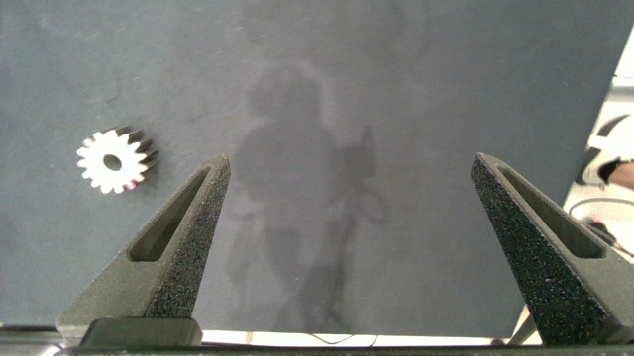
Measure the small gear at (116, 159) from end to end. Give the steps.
Real size ≈ 4.9 cm
Edge pixels: (101, 131), (132, 188)
Size in the image = √((132 - 101)² + (188 - 131)²) = 65 px
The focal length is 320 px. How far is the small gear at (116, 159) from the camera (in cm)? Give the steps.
Distance = focal length · real size / size in the image = 320 · 4.9 / 65 = 24.1 cm
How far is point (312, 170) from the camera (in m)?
0.305
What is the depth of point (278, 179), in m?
0.304
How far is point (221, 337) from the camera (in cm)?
35.4
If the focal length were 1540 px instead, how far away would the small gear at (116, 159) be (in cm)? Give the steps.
Distance = focal length · real size / size in the image = 1540 · 4.9 / 65 = 116.1 cm
